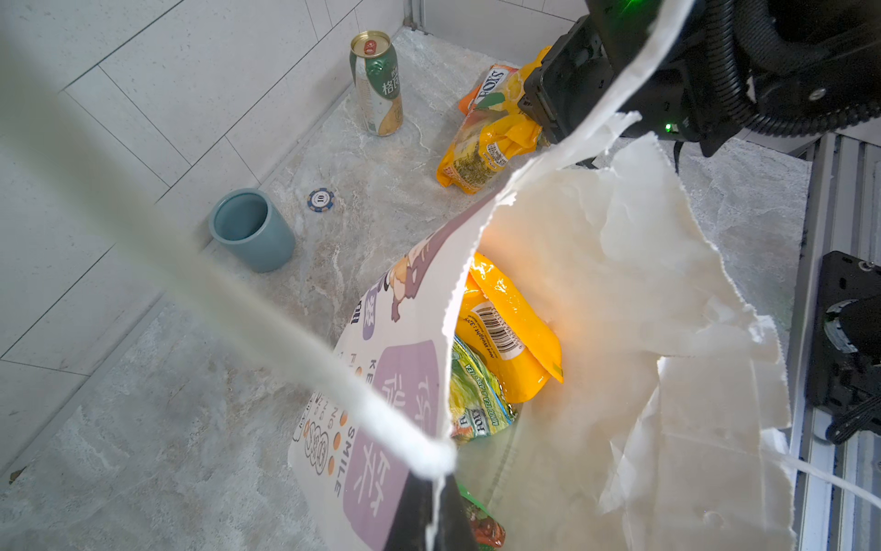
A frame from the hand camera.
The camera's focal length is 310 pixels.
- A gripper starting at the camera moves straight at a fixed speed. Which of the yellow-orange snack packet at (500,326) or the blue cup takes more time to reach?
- the blue cup
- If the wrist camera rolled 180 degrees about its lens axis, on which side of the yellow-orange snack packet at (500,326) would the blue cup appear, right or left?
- right
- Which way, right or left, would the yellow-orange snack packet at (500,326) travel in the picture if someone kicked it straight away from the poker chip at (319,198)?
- right
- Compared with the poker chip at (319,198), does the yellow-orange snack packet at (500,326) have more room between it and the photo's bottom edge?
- no
